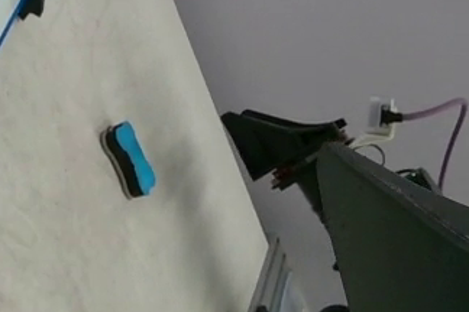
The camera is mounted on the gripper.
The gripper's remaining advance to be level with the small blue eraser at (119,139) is 23 centimetres.
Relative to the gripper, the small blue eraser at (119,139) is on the left.
